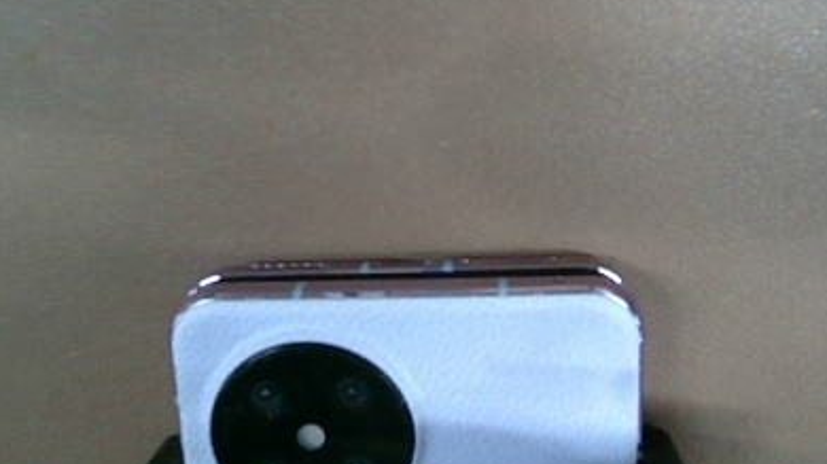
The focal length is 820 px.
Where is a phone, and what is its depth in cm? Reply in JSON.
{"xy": [410, 429], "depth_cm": 12.9}
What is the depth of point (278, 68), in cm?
13.2
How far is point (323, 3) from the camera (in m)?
0.129
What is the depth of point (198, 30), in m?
0.131
